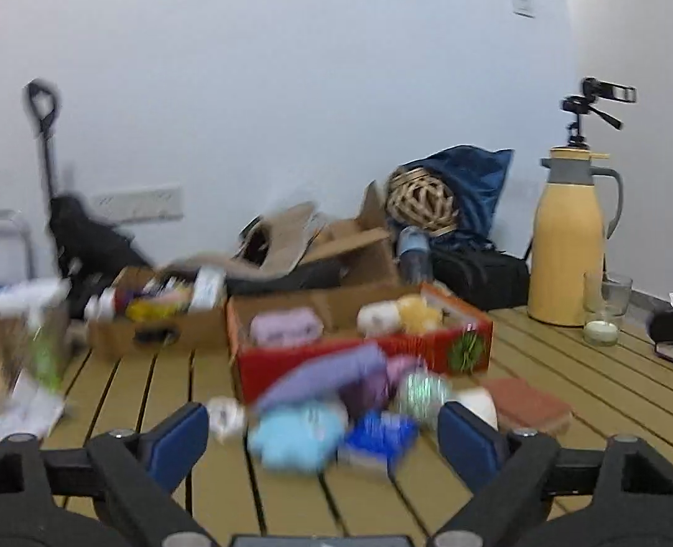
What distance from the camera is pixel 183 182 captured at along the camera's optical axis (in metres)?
1.175

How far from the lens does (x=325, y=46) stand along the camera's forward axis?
3.941ft

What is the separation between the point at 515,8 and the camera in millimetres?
1333

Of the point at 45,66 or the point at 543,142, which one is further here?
the point at 543,142

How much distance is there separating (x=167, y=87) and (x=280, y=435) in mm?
1041

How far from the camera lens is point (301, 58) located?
119.1 centimetres

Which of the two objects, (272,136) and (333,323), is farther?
(272,136)

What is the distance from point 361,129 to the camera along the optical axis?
1274 mm

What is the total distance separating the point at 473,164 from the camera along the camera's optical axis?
1203 mm

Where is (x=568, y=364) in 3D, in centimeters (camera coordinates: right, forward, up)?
(32.6, 58.5, -12.4)

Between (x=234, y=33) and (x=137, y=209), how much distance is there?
0.547 metres

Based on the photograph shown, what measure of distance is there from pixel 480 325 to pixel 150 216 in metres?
0.936

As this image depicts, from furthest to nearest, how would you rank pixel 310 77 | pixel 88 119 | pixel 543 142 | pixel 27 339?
pixel 543 142, pixel 310 77, pixel 88 119, pixel 27 339

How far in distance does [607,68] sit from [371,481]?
2.645m

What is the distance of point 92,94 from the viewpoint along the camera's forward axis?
1.055m

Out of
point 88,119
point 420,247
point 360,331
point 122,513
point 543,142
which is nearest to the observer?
point 122,513

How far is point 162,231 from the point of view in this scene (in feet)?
3.885

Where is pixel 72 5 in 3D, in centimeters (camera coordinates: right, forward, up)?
(-72.2, 97.6, 75.7)

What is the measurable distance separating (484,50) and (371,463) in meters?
1.379

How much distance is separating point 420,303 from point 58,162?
39.74 inches

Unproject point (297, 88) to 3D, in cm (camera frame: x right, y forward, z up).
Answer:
(-10.4, 120.5, 51.1)

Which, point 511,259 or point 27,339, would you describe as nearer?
point 27,339

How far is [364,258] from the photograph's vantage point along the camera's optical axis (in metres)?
0.950
